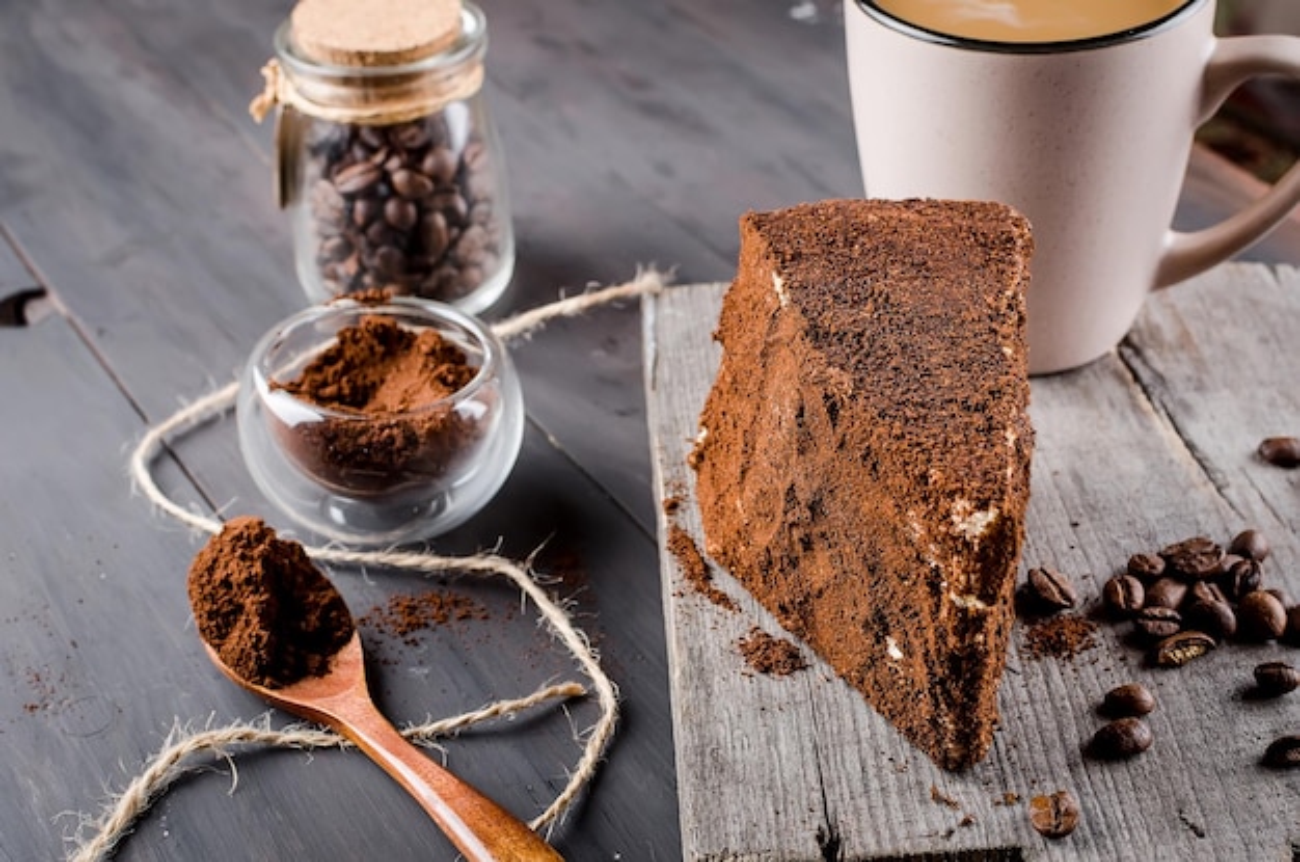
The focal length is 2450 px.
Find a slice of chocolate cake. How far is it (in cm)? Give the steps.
Position in the image: (879, 449)
Edges: (858, 200), (921, 748)
Apparent size = sqrt((921 - 858)^2 + (748 - 200)^2) = 552 px
Physical size: about 11.4 cm
Depth = focal length * physical size / apparent size = 2450 * 11.4 / 552 = 50.6 cm
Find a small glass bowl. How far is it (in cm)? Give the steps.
Position in the image: (378, 447)
Edges: (239, 426), (522, 437)
Apparent size = sqrt((522 - 239)^2 + (437 - 426)^2) = 283 px
Physical size: about 6.6 cm
Depth = focal length * physical size / apparent size = 2450 * 6.6 / 283 = 57.1 cm
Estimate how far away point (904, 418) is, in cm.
48.8
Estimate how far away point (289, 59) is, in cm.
61.9
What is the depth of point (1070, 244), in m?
0.58
